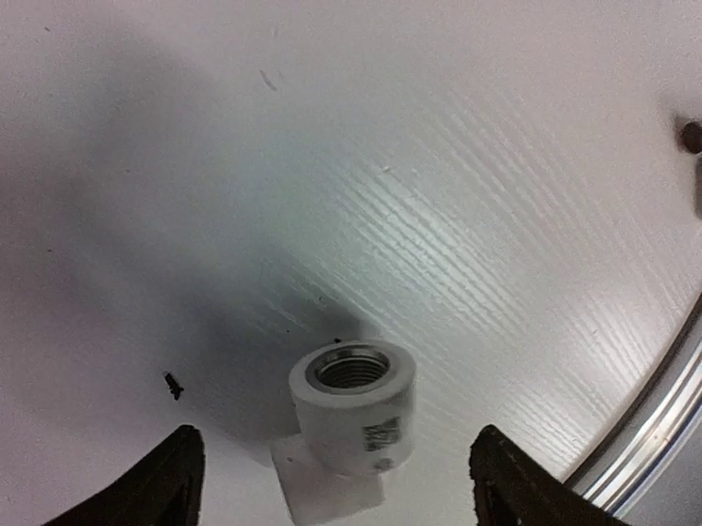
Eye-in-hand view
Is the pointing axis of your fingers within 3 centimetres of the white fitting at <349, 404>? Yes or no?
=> Yes
